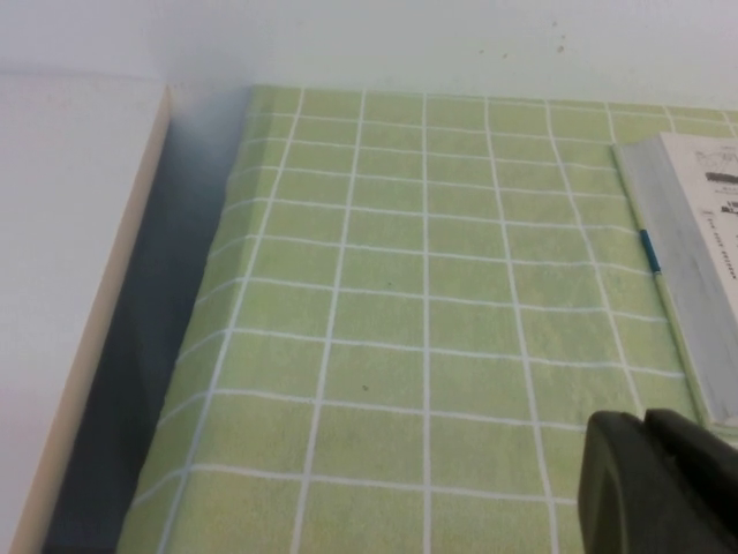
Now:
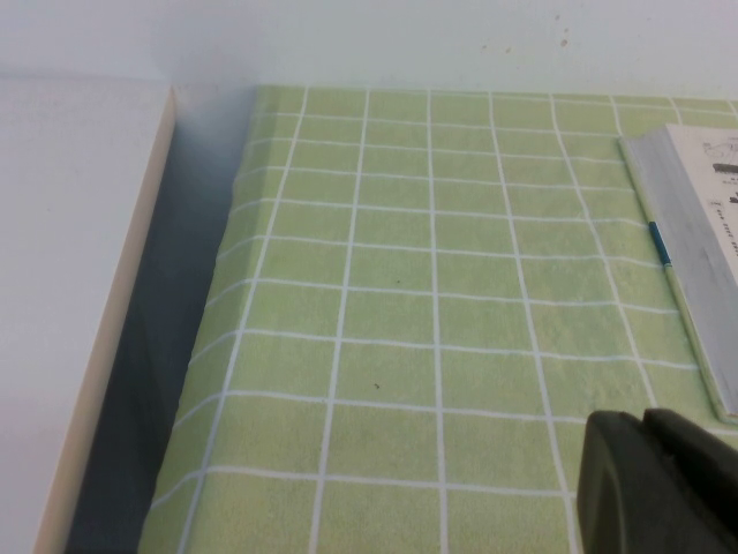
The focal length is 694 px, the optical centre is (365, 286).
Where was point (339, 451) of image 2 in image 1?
[325, 452]
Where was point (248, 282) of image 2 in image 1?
[239, 281]
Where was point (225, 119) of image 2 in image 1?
[221, 118]
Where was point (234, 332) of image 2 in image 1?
[223, 331]
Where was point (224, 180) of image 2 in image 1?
[218, 179]
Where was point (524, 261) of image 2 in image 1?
[515, 266]
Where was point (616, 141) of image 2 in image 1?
[610, 148]
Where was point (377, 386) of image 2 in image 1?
[365, 387]
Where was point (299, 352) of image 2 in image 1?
[287, 352]
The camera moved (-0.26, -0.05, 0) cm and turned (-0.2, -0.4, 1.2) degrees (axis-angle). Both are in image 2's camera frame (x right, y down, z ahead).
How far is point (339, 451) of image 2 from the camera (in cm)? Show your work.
Match in image 1: (325, 452)
Lens distortion: small
With the camera's turn undone = (325, 452) rotated by (0.2, 0.4, -1.2) degrees = (333, 450)
Shift in x = 333 - 339 = -6 px, too small to triangulate
Depth by eye ≈ 29.6 cm
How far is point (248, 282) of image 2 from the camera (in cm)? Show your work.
Match in image 1: (239, 281)
Lens distortion: small
With the camera's turn undone = (239, 281) rotated by (0.2, 0.4, -1.2) degrees = (244, 281)
Shift in x = 244 - 248 = -4 px, too small to triangulate
Depth by eye ≈ 38.2 cm
